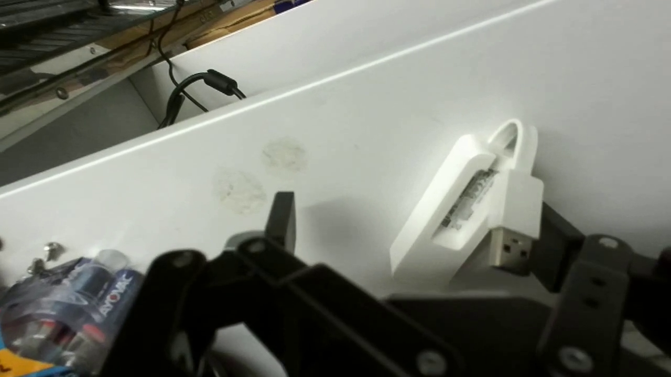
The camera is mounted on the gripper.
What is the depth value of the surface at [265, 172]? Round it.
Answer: Around 18cm.
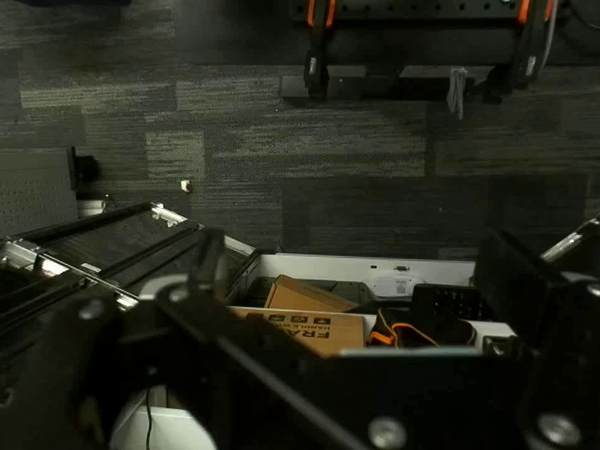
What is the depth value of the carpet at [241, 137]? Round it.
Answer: Around 150cm.
